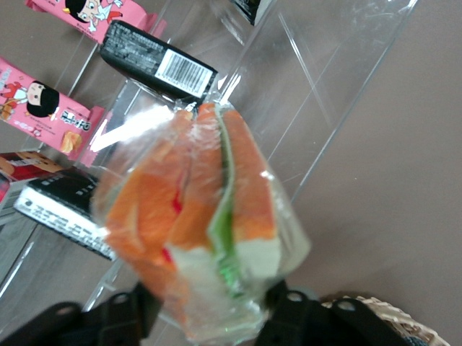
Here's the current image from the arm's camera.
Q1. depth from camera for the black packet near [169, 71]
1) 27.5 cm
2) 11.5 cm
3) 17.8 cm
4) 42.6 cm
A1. 3) 17.8 cm

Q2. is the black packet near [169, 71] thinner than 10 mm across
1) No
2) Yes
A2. 1) No

